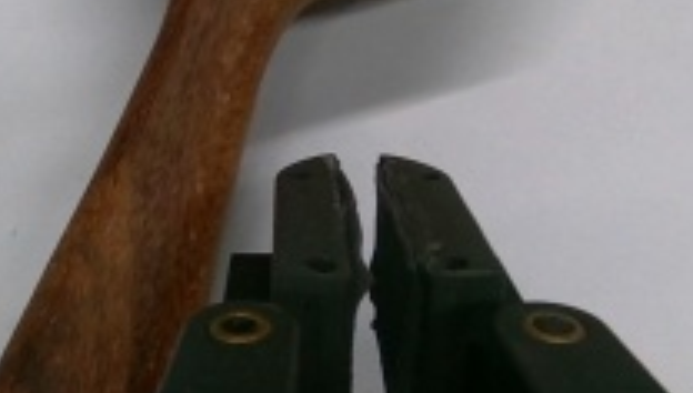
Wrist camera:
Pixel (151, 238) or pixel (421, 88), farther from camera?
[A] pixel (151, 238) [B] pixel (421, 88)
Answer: B
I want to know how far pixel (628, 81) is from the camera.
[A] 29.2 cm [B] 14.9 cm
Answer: B
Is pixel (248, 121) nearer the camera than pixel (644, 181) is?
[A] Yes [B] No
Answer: A
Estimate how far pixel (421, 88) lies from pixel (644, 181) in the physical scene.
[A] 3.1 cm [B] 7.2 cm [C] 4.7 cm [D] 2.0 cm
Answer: C
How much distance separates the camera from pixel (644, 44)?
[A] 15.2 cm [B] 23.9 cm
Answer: A
